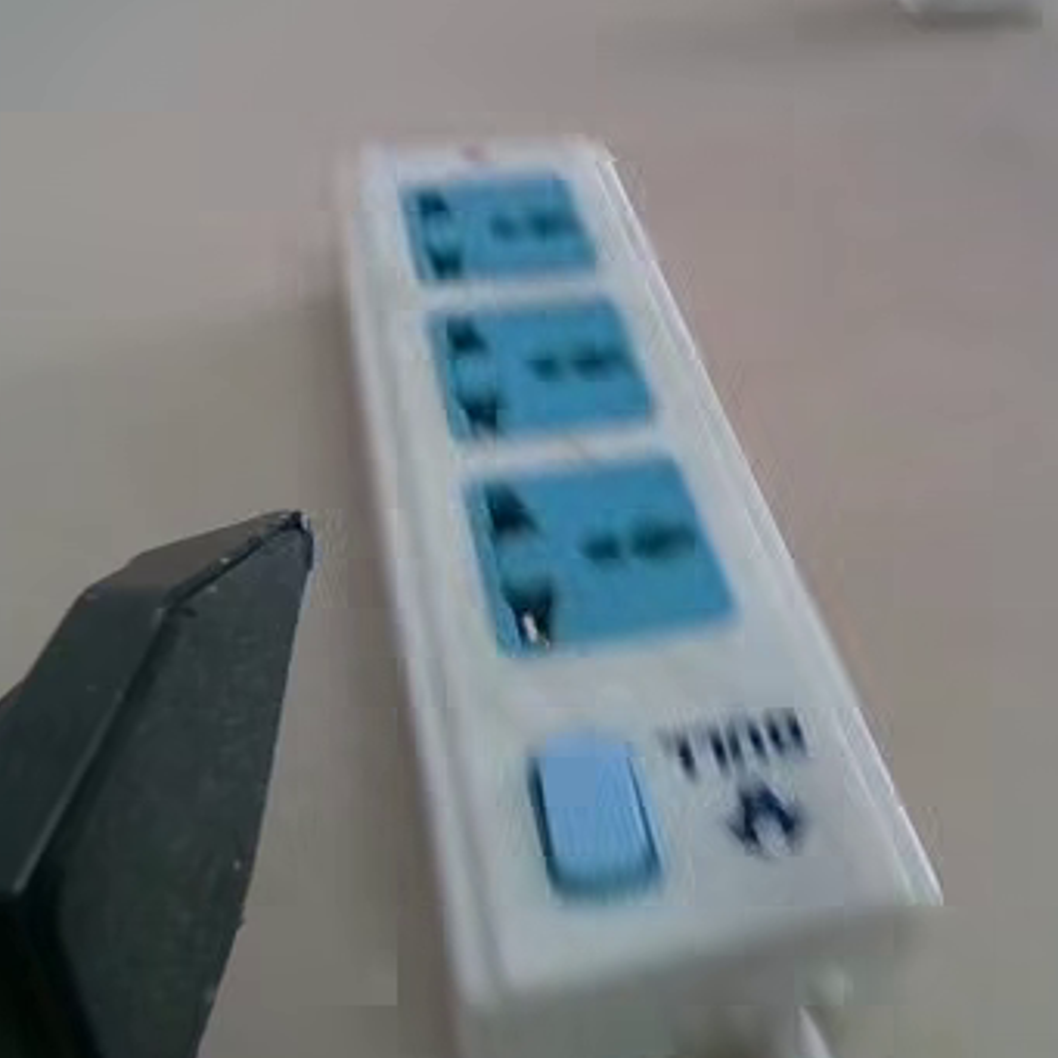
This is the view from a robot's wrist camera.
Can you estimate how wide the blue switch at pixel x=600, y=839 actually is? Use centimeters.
Approximately 1.3 cm.
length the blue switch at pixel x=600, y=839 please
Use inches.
It measures roughly 0.8 in.
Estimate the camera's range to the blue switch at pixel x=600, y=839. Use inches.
Somewhere near 5.6 in.
